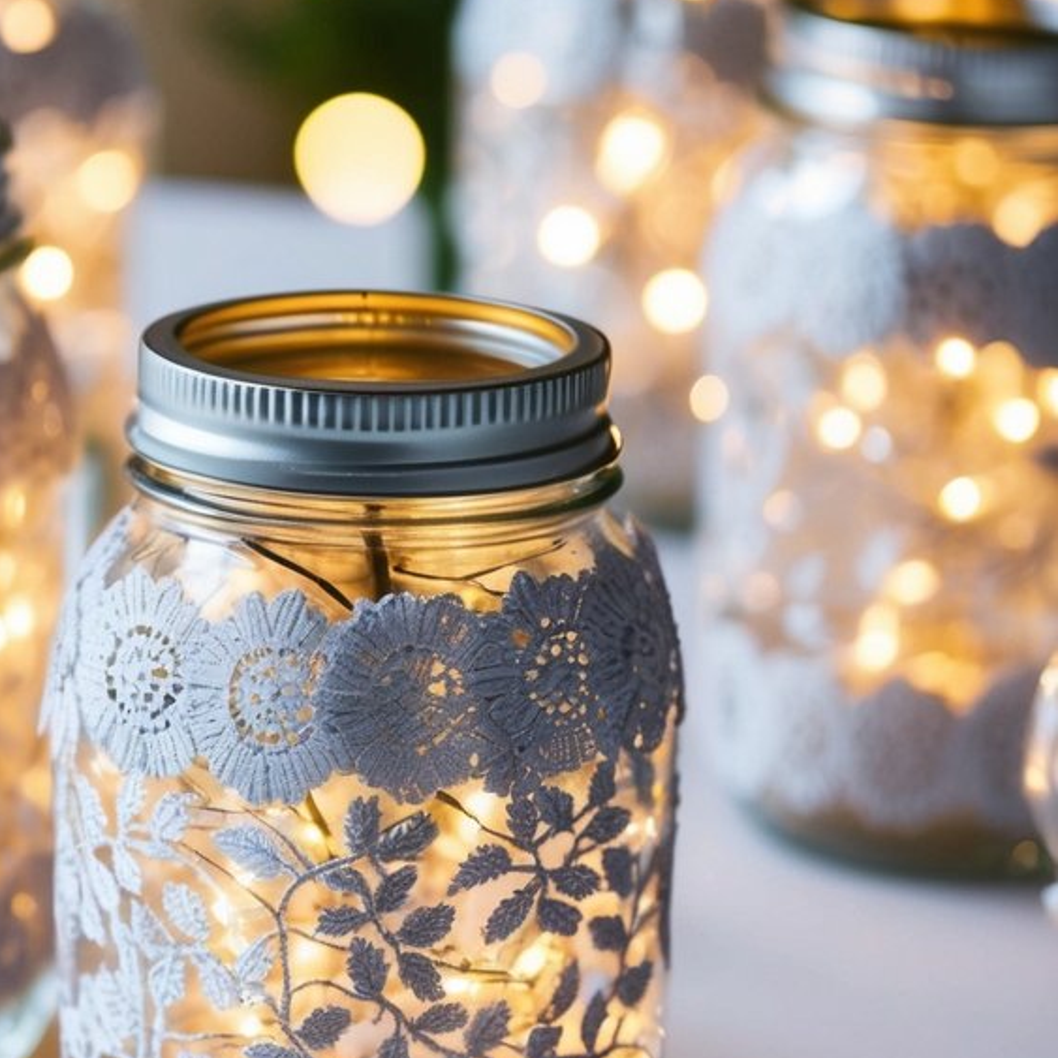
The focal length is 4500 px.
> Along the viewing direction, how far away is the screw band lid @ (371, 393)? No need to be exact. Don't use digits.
sixty-seven centimetres
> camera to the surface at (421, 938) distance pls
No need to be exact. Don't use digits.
sixty-eight centimetres
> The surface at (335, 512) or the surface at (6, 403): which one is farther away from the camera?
the surface at (6, 403)
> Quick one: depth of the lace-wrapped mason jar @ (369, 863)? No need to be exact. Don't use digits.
sixty-eight centimetres
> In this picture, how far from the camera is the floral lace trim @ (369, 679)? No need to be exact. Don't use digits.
sixty-seven centimetres
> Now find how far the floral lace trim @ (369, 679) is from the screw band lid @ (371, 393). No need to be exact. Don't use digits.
four centimetres
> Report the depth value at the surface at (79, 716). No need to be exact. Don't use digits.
seventy centimetres
